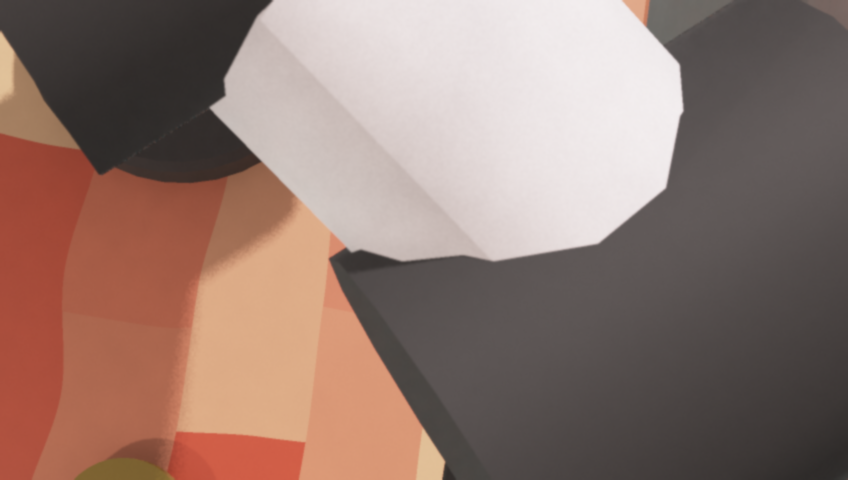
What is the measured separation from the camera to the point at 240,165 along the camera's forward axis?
0.77 metres

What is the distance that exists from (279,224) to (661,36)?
0.76 m

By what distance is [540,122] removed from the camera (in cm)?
34.5

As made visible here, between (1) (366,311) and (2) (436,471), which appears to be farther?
(2) (436,471)

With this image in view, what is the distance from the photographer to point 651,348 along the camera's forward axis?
0.34 m

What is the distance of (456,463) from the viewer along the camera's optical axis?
1.329 feet

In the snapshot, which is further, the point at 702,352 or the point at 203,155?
the point at 203,155

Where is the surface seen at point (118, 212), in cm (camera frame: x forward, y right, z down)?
(78.6, -14.3, -1.3)

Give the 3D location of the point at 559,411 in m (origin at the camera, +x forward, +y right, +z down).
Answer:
(0.339, 0.027, 0.035)

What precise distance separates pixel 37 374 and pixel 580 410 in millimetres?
483

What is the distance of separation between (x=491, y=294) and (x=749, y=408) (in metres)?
0.06

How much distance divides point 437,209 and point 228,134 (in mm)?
421

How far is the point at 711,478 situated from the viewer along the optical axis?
34.8 centimetres

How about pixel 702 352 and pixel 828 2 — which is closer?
pixel 702 352

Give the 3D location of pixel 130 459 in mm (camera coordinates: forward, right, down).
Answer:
(751, -131, 98)

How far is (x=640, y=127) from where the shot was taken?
0.35 m

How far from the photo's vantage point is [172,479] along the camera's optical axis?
2.482 feet

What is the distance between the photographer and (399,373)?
0.40 meters

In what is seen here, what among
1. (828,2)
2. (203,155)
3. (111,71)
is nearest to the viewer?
(111,71)

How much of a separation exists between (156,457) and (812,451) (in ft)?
1.52

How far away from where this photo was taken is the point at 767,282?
34.5 cm

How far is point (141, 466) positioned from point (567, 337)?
0.45 metres

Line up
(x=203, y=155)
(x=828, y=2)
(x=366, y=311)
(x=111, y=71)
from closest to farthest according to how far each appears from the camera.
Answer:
(x=111, y=71) < (x=366, y=311) < (x=203, y=155) < (x=828, y=2)
